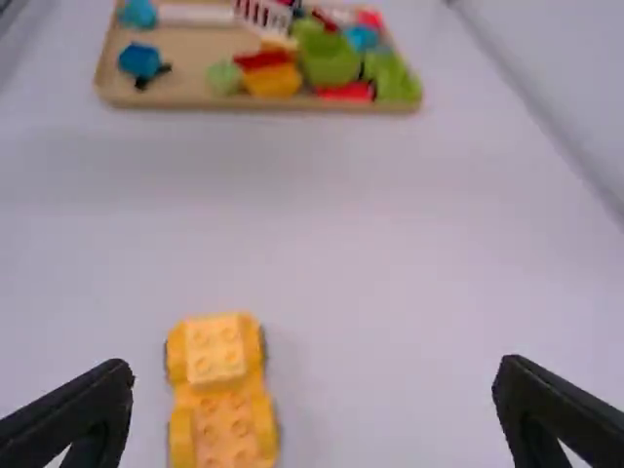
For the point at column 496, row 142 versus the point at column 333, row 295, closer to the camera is the point at column 333, row 295.
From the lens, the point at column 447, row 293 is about 314 millimeters away.
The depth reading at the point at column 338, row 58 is 461 millimeters.
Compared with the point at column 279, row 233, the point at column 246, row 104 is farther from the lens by 92 millimeters.
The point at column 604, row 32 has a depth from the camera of 448 millimeters.
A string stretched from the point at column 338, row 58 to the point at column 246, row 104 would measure 133 millimeters.
